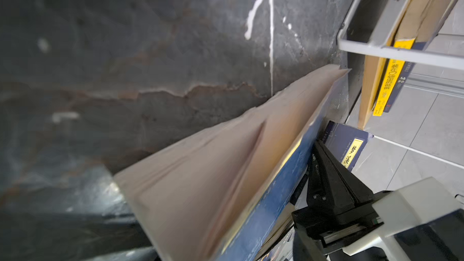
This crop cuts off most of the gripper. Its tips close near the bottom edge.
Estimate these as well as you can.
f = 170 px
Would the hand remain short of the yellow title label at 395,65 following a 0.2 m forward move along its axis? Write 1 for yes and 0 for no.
0
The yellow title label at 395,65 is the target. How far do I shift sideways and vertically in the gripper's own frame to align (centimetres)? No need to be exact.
17 cm right / 8 cm up
